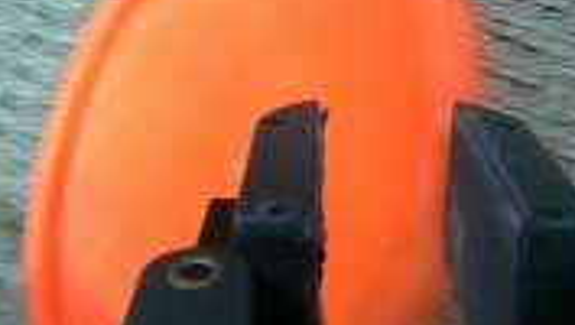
How much is the distance from the spot at pixel <1, 248> to the plate at <229, 141>?
95mm
The plate at <229, 141> — depth?
181mm
What's the as-the-crow-flies distance from the spot at pixel <518, 112> to the spot at pixel <99, 69>?
114mm
Order the spot at pixel <121, 73> and the spot at pixel <14, 92> by distance to the camera: which is closest?
The spot at pixel <121, 73>
does the spot at pixel <511, 316> exceed 36mm in distance from the camera
Reply YES or NO.
YES
Need the farther of the spot at pixel <1, 248> and the spot at pixel <99, 69> from the camera.
The spot at pixel <1, 248>
Given 180mm, is the spot at pixel <485, 284> nearer the camera than that? Reply YES or NO.
YES
